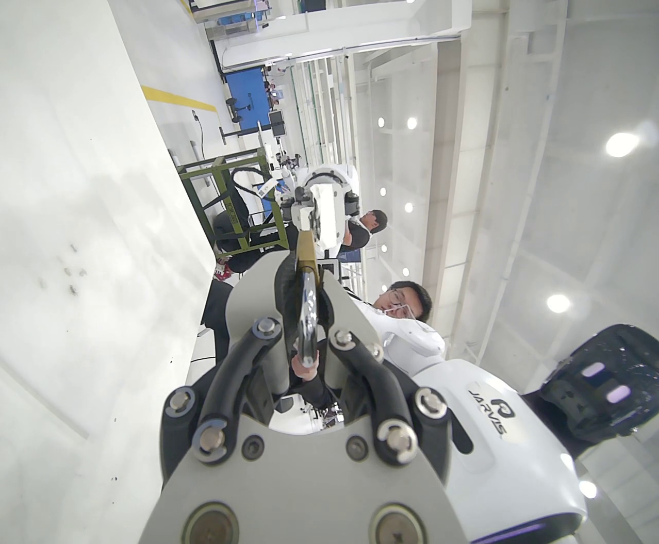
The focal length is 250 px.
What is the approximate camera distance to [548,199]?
2.904 meters

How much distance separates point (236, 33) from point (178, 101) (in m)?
2.643

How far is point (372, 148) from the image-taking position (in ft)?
18.442

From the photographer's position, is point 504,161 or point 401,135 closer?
point 504,161

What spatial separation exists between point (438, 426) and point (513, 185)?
4.197 m

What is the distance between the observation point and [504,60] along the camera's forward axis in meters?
3.018

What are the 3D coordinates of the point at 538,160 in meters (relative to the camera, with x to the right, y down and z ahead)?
(2.448, -1.301, 2.894)

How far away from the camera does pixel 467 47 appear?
10.012 ft

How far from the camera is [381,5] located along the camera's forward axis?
3471 millimetres

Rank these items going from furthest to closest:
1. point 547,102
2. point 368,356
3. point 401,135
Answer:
point 401,135 > point 547,102 > point 368,356

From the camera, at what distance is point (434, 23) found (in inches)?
128.09

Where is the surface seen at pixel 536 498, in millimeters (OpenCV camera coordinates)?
(262, 284, 288)

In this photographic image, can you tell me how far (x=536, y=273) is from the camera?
322.7 centimetres

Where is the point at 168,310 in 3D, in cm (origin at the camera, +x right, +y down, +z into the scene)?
(-26.8, 6.4, 38.8)

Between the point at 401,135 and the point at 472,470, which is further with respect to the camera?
the point at 401,135

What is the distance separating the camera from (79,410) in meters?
0.197

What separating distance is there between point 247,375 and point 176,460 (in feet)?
0.091

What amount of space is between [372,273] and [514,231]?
10.671 feet

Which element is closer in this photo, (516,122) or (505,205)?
(516,122)

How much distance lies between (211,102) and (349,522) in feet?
15.583

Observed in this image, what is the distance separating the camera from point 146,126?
1.436 feet

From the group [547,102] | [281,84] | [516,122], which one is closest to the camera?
[547,102]

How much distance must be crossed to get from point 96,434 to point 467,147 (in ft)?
14.651
